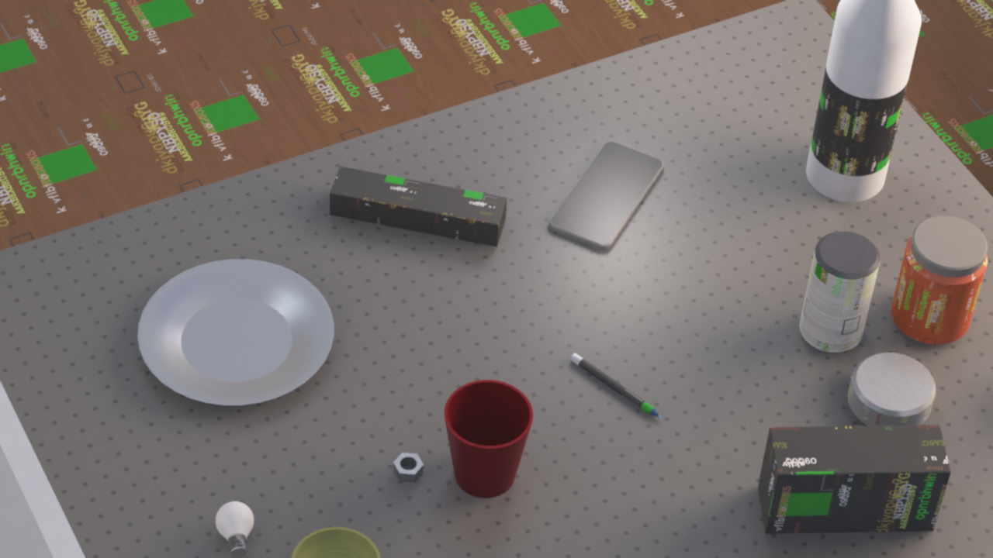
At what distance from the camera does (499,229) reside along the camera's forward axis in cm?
252.4

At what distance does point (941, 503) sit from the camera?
226.9 centimetres

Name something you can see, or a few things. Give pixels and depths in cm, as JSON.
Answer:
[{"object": "jar", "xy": [939, 280], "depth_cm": 239.4}, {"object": "pen", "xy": [614, 385], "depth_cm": 240.1}]

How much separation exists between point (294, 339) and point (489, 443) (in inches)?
9.56

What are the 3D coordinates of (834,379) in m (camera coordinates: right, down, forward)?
(0.347, 0.103, 2.430)

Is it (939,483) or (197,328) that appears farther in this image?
(197,328)

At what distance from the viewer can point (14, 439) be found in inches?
68.11

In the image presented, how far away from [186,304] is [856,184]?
0.739 metres

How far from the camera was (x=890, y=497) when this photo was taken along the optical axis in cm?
225.7

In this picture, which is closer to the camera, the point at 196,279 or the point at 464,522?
the point at 464,522

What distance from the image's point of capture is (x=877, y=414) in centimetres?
236.4

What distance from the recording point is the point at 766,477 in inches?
89.90

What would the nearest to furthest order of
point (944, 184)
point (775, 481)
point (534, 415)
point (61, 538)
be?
1. point (61, 538)
2. point (775, 481)
3. point (534, 415)
4. point (944, 184)

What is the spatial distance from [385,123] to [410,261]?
4.527ft

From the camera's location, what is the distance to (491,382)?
7.496ft

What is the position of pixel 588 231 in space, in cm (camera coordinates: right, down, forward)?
(9.9, -5.1, 254.7)

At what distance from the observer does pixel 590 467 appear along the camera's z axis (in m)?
2.338

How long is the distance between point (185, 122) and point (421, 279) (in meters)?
1.443
